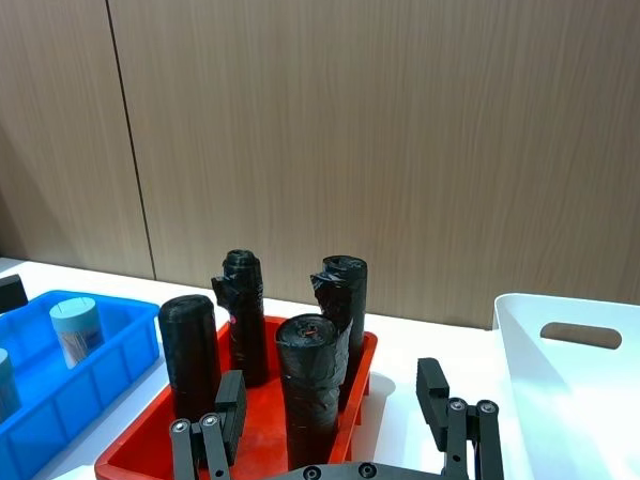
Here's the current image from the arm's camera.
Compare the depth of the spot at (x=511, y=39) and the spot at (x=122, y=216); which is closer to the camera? The spot at (x=511, y=39)
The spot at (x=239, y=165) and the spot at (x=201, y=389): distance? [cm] 37.1 cm
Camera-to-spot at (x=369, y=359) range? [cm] 42.4 cm
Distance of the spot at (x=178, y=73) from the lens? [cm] 61.7 cm
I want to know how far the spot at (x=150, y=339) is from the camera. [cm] 52.7 cm
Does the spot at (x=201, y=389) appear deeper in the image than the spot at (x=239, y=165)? No
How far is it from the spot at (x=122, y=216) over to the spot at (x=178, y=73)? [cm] 27.6 cm
